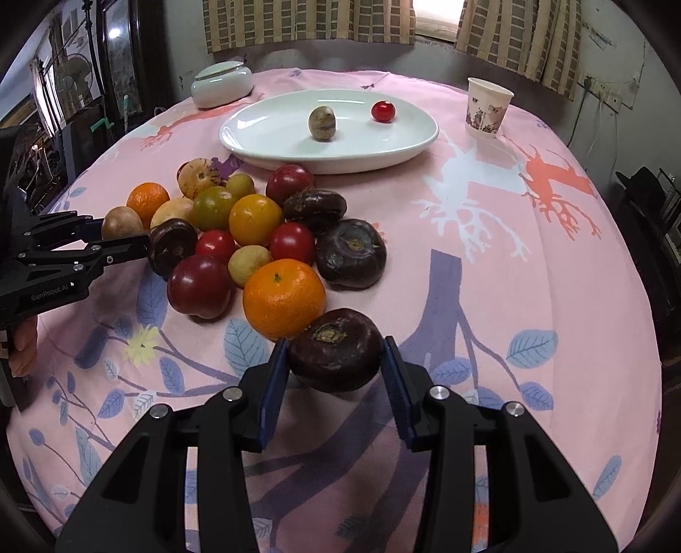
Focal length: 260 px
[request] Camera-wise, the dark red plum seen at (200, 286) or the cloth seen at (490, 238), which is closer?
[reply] The dark red plum.
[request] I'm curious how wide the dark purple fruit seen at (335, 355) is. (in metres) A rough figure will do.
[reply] 0.04 metres.
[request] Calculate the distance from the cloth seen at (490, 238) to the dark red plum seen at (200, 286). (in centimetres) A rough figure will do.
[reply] 21 centimetres.
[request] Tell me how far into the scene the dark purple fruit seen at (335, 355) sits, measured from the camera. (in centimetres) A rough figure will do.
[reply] 10 centimetres.
